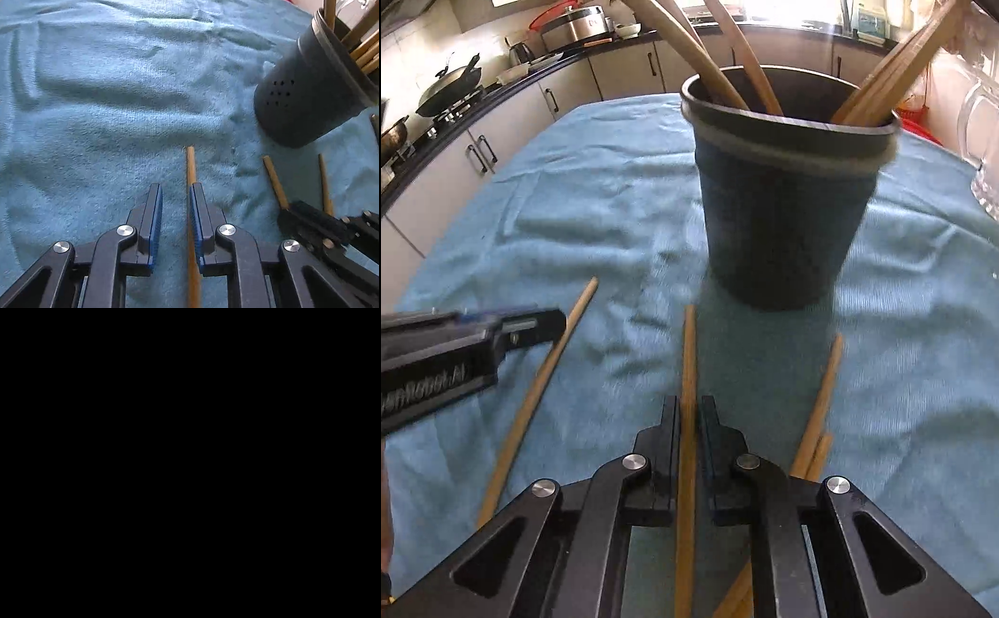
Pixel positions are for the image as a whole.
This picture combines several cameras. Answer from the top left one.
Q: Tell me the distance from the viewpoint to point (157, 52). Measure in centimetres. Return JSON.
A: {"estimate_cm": 17.0}
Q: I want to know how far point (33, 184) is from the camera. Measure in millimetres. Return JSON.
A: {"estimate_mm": 107}
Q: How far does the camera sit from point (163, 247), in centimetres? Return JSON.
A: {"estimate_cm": 12.2}
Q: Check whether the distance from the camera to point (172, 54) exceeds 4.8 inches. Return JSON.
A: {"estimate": true}
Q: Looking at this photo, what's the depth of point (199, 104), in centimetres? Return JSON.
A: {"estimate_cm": 16.3}
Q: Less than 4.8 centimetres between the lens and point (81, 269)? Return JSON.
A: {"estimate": false}
